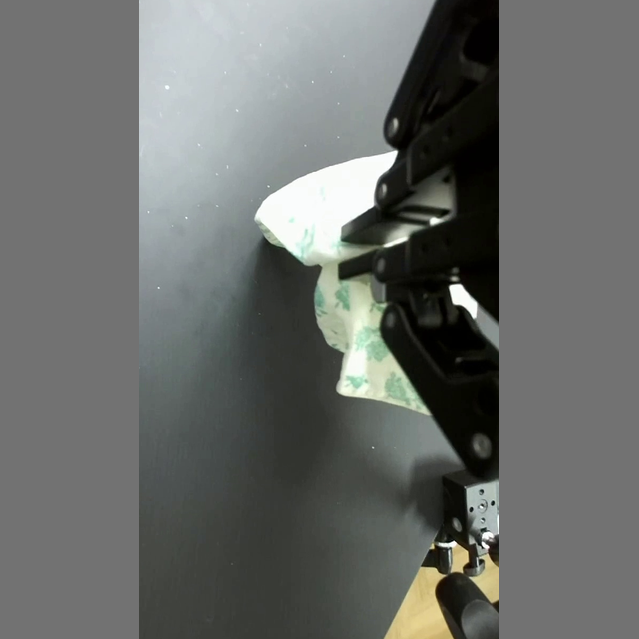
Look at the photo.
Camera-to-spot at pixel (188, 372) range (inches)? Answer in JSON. {"value_in": 13.5}
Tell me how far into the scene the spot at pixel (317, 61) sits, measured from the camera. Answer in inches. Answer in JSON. {"value_in": 15.5}
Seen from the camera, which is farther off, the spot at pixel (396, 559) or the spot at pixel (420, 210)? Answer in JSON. {"value": "spot at pixel (396, 559)"}
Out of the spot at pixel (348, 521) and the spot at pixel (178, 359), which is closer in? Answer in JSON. {"value": "spot at pixel (178, 359)"}
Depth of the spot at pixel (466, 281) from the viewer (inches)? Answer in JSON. {"value_in": 3.6}
